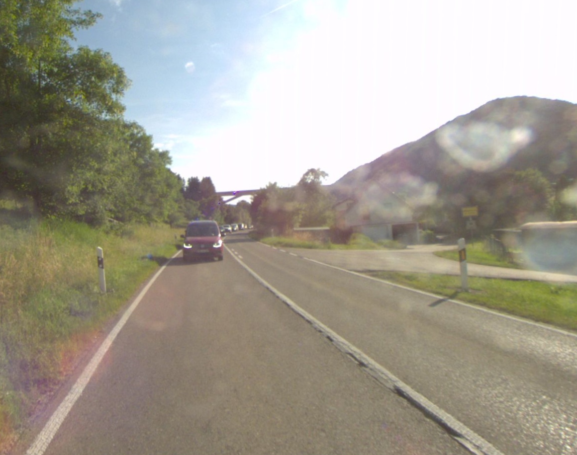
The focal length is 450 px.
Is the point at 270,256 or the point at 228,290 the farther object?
the point at 270,256

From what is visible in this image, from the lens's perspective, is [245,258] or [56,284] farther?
[245,258]

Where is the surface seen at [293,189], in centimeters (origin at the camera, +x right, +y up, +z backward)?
(-9, 410, -5031)

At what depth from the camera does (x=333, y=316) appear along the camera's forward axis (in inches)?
330

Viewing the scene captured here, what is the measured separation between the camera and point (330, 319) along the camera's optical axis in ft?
26.3

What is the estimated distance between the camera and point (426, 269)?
17.9 metres

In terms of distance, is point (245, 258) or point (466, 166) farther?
point (466, 166)

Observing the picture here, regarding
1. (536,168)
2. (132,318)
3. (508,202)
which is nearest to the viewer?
(132,318)

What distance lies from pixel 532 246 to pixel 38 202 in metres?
22.4

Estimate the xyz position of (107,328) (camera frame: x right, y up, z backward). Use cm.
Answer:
(-302, -167, -702)

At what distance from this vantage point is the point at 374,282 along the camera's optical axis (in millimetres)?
12573

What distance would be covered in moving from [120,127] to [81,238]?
19.1 ft

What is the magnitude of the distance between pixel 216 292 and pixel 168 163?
146 feet

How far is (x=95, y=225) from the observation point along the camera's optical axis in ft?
80.1

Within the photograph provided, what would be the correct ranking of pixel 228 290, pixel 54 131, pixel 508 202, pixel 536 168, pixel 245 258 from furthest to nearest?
pixel 536 168 > pixel 508 202 > pixel 245 258 > pixel 54 131 > pixel 228 290

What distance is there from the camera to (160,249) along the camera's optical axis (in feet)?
81.6

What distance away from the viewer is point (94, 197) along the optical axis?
79.0ft

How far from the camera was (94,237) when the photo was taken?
69.9ft

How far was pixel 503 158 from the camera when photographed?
63.4 metres

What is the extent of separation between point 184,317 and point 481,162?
63.2 meters

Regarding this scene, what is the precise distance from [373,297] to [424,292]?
135cm

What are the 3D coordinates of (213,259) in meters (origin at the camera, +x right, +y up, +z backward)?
(-3.69, -1.50, -21.05)

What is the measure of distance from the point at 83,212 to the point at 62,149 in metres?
3.13
